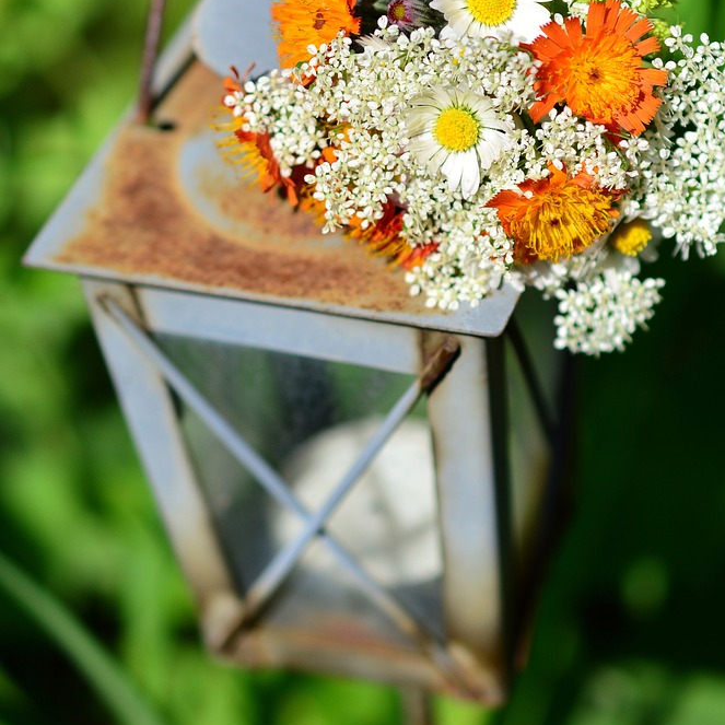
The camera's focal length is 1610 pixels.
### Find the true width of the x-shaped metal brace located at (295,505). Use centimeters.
9.1 centimeters or so.

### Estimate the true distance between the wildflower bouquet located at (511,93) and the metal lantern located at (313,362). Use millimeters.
Looks like 101 millimeters.

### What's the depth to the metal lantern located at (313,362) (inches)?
Its depth is about 14.9 inches.

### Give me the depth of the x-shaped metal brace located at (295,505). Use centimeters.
It's 40.0 centimeters away.

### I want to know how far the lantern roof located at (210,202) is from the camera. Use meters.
0.379 meters, roughly.

